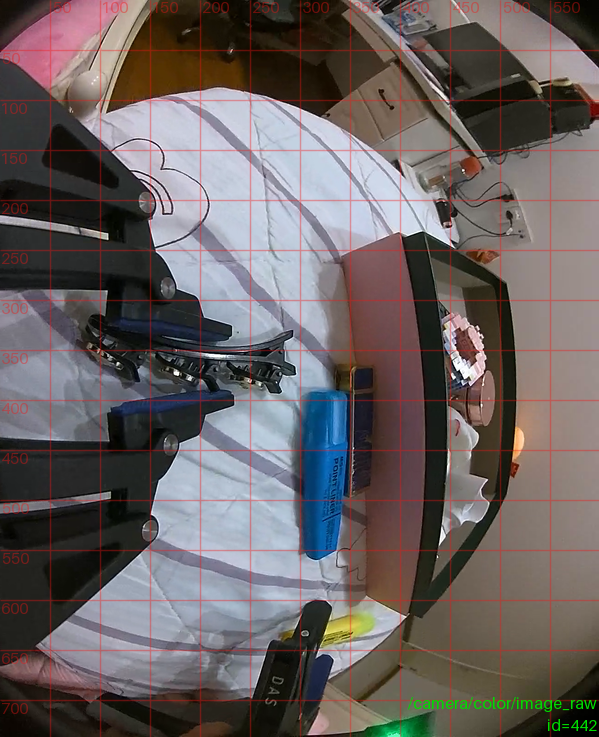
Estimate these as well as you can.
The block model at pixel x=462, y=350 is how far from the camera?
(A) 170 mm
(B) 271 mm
(A)

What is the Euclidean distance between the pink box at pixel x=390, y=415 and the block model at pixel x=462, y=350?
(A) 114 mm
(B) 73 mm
(B)

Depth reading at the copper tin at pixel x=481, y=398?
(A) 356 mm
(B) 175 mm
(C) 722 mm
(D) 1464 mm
(B)

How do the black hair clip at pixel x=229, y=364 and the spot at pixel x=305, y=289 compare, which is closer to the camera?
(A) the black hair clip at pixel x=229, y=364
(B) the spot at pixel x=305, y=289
(A)

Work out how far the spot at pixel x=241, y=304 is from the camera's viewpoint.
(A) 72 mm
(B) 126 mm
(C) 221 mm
(B)

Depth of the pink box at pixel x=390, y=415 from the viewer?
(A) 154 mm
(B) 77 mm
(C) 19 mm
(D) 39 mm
(A)

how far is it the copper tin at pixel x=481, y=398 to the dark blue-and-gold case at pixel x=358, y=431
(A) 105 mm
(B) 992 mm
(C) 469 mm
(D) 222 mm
(A)

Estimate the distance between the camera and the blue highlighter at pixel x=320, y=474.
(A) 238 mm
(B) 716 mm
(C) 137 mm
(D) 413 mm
(C)

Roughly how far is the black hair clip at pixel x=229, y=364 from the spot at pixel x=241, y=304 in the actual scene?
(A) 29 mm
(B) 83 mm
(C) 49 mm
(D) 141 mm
(A)

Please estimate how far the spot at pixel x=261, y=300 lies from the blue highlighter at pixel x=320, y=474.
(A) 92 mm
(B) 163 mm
(A)

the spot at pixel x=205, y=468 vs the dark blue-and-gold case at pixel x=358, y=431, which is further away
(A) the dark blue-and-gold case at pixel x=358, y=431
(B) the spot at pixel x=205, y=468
(A)

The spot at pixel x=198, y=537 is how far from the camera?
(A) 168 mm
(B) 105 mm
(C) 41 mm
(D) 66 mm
(B)

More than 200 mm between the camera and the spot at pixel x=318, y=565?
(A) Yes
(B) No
(B)

